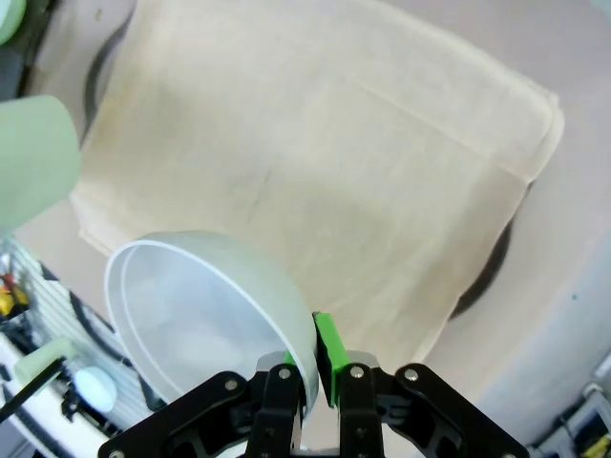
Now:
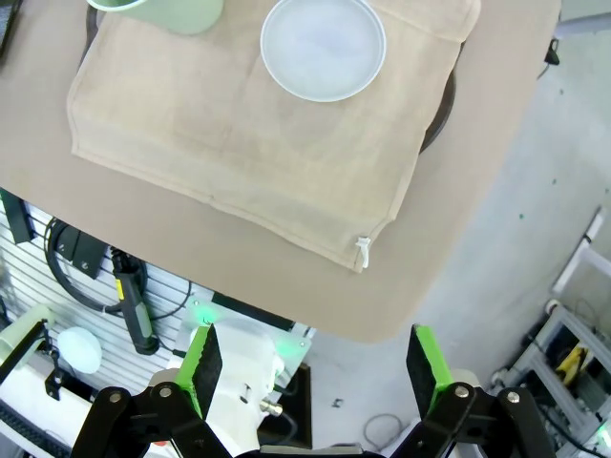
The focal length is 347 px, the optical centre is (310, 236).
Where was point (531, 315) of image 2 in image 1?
[567, 396]
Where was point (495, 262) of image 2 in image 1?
[540, 342]
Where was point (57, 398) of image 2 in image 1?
[71, 420]
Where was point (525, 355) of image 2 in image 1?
[553, 437]
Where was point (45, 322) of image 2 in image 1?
[64, 359]
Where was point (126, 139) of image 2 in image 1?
[129, 241]
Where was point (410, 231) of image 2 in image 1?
hidden
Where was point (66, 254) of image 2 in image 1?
hidden
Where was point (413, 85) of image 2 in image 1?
[458, 232]
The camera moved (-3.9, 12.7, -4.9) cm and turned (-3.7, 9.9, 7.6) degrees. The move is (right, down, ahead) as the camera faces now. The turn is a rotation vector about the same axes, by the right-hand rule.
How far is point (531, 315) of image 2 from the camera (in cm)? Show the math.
Match in image 1: (567, 396)
Lens distortion: too large to triangulate
Depth ≈ 149.9 cm
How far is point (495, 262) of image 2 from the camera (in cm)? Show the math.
Match in image 1: (540, 342)
Lens distortion: too large to triangulate
Depth ≈ 139.4 cm
